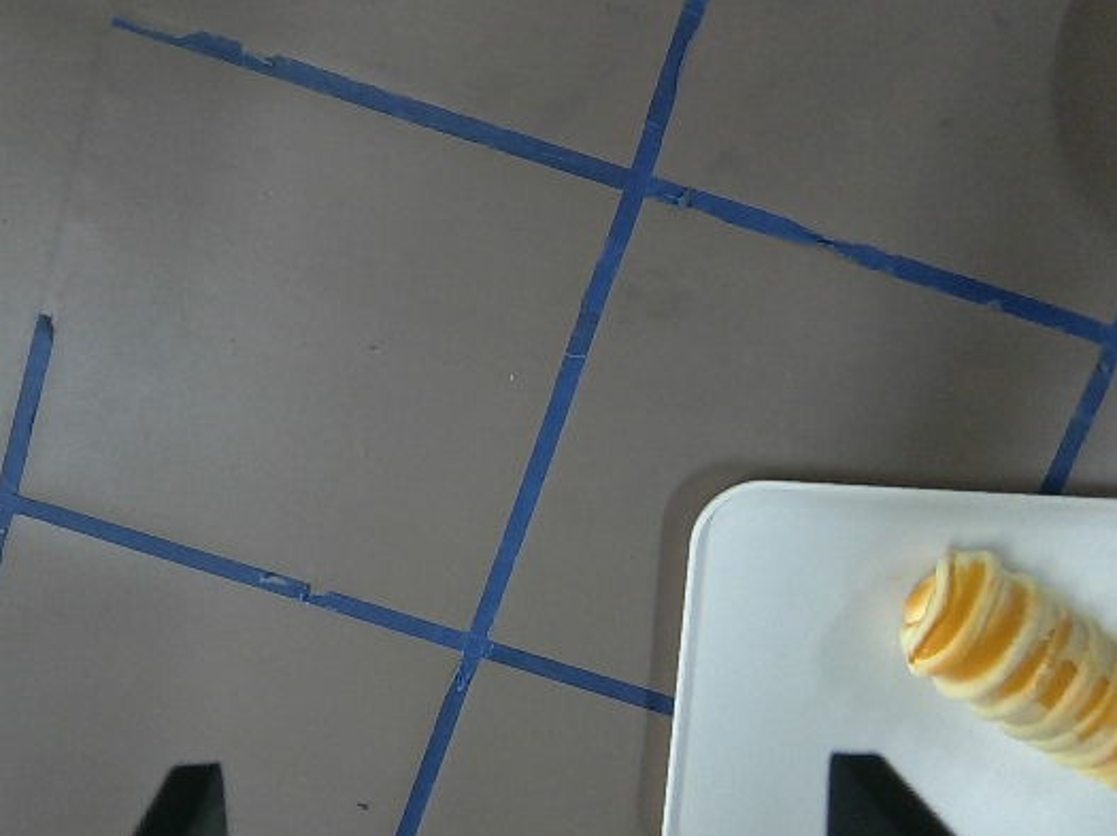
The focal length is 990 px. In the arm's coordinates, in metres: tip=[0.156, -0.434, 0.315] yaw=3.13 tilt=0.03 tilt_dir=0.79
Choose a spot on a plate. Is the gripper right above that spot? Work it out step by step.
Plate: pixel (805, 571)
Where the gripper would land: (492, 463)
Offset right in the image ≈ 0.150 m
Offset up in the image ≈ -0.056 m
Image right, in the arm's axes = (cos(yaw), sin(yaw)) = (cos(3.13), sin(3.13)) = (-1.000, 0.012)
Image up, in the arm's axes = (-sin(yaw), cos(yaw)) = (-0.012, -1.000)
Move = offset right × image right + offset up × image up = 0.150 × (-1.000, 0.012) + (-0.056) × (-0.012, -1.000) = (-0.149, 0.058) m
Target = tip + move = (0.156, -0.434) + (-0.149, 0.058) = (0.007, -0.376) m
Length of the move = √((-0.149)² + 0.058²) = 0.160 m
Lined up (within 0.02 m)? 0.160 ≥ 0.02, so no
